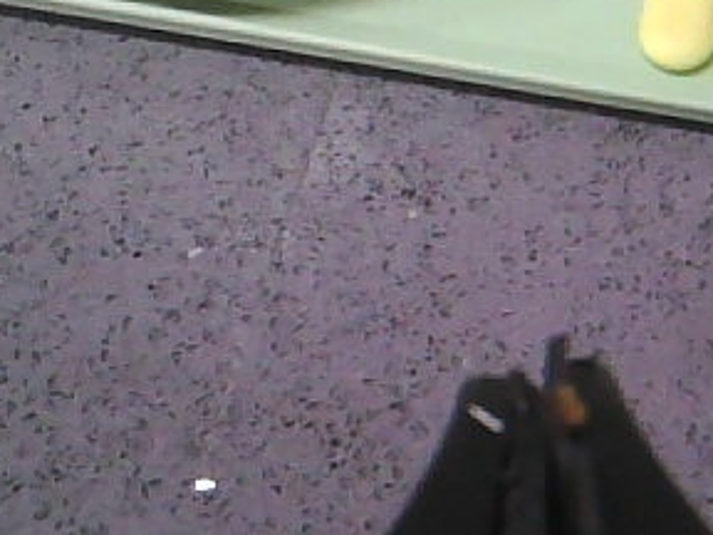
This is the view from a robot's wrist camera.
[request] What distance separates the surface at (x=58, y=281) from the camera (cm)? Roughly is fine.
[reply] Approximately 32cm.
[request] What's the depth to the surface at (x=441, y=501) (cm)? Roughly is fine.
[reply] Roughly 9cm from the viewpoint.
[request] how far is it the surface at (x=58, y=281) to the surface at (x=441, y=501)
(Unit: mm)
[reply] Around 241mm, point to point.
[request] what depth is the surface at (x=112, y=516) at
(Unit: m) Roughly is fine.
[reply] Its depth is about 0.29m.
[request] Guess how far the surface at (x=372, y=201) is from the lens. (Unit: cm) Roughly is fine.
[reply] The depth is 32cm.
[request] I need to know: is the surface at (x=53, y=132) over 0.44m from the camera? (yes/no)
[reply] no
